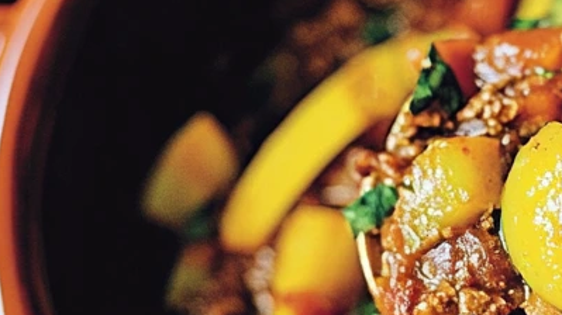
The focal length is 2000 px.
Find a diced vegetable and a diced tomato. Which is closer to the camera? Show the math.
Diced vegetable: pixel (320, 137), depth ≈ 36.4 cm
Diced tomato: pixel (524, 54), depth ≈ 32.5 cm
Depths: 32.5 < 36.4
Closer: diced tomato
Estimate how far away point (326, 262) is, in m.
0.351
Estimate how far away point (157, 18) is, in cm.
37.1
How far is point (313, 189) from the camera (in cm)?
36.8
